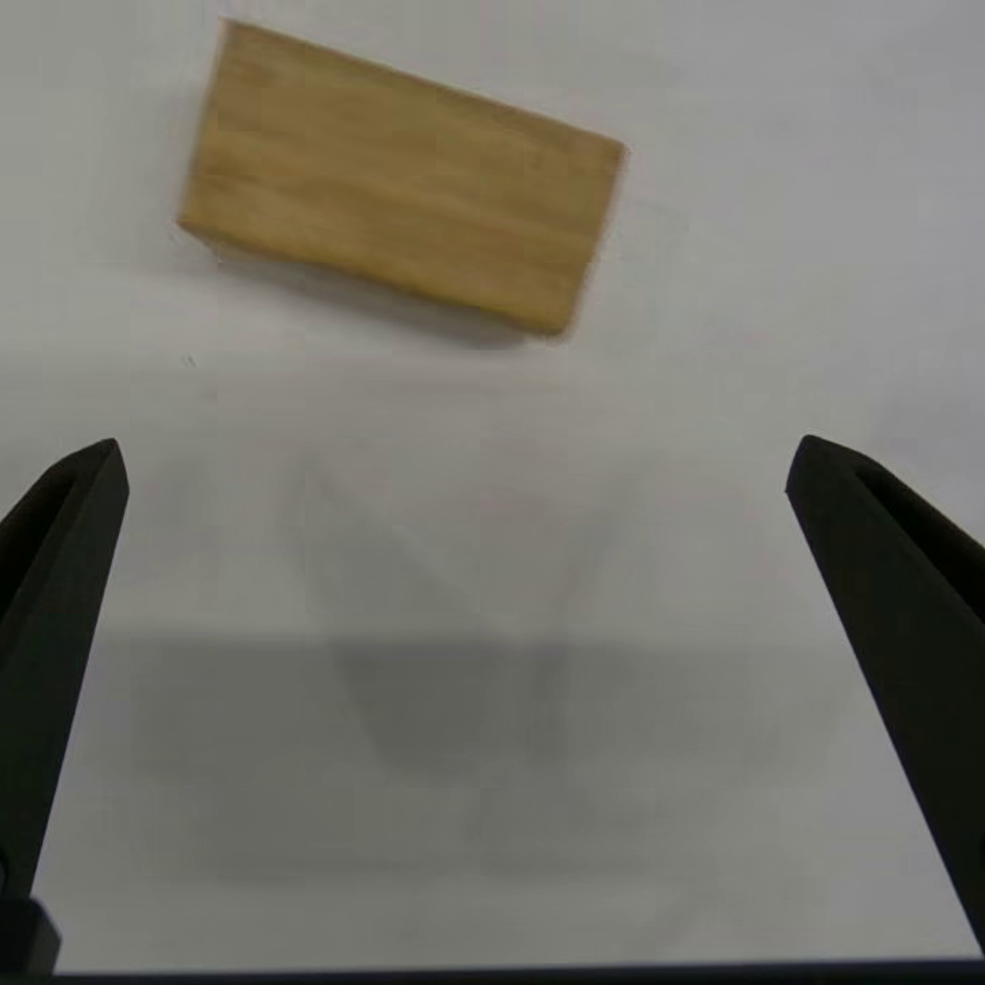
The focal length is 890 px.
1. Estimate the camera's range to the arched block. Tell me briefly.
Estimated at 125 millimetres.
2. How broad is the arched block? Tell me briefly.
Best guess: 29 millimetres.
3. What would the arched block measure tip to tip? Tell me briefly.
It measures roughly 59 millimetres.
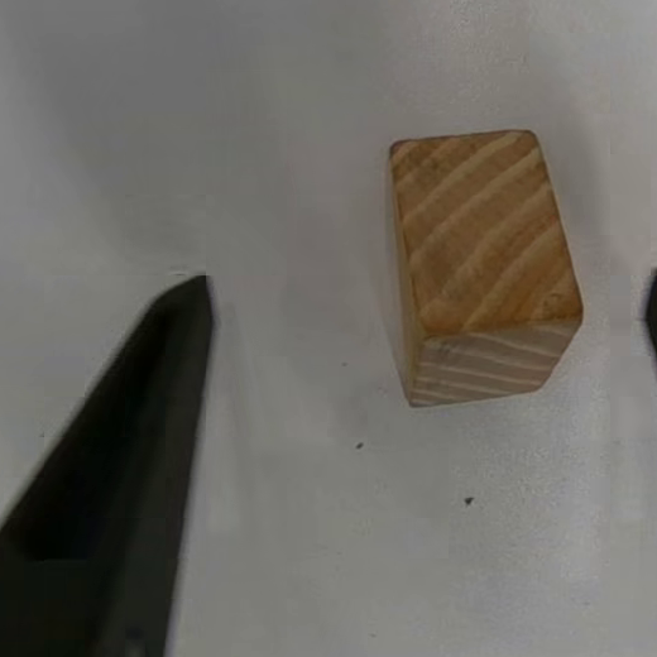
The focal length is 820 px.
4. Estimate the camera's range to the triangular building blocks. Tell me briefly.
Estimated at 127 millimetres.
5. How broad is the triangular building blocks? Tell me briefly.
Best guess: 27 millimetres.
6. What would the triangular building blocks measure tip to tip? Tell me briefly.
It measures roughly 47 millimetres.
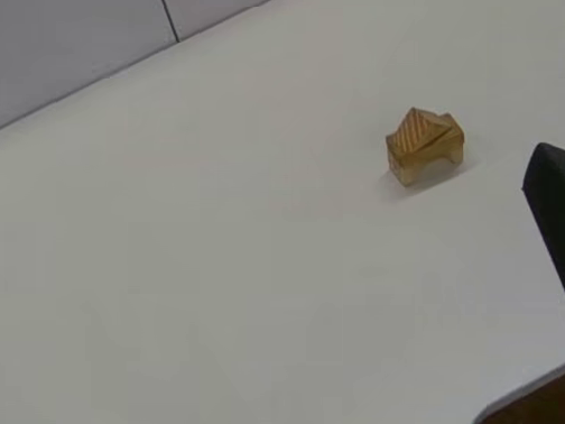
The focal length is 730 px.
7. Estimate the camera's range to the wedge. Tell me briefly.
Estimated at 630 millimetres.
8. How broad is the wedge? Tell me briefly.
Best guess: 67 millimetres.
